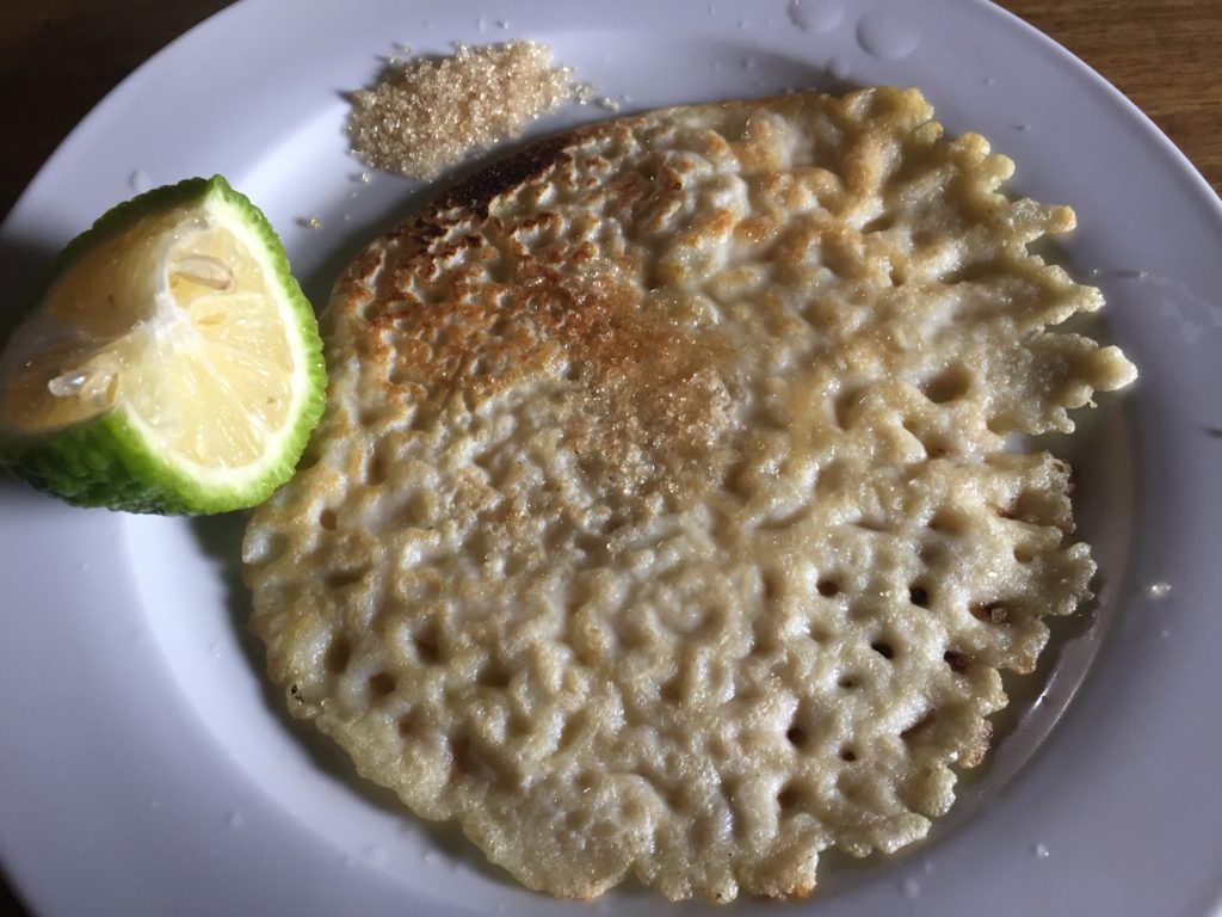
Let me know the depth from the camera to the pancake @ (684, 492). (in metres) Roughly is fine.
about 0.25m
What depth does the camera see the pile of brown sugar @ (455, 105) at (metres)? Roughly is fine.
about 0.29m
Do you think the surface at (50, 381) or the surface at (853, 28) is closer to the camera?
the surface at (50, 381)
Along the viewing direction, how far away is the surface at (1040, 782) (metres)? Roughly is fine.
about 0.24m
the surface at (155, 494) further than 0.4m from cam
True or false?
false
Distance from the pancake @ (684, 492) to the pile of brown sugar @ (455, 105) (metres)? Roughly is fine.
about 0.09m
